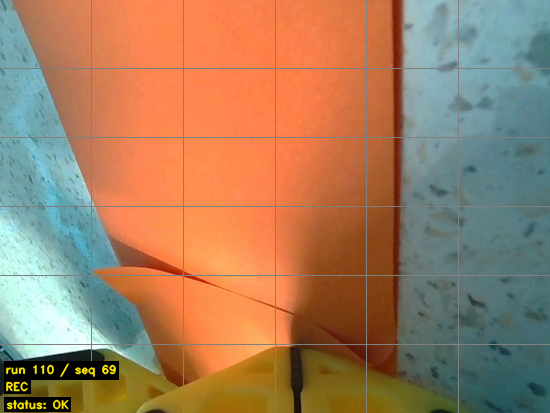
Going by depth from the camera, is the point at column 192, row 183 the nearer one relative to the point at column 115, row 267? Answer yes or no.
Yes
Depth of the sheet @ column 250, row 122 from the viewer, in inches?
3
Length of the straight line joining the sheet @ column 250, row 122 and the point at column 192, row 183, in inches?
1
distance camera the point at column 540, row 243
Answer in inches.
2
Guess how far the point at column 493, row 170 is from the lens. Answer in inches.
2
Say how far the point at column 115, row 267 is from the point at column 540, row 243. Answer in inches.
5
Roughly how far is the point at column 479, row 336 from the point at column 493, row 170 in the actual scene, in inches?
1
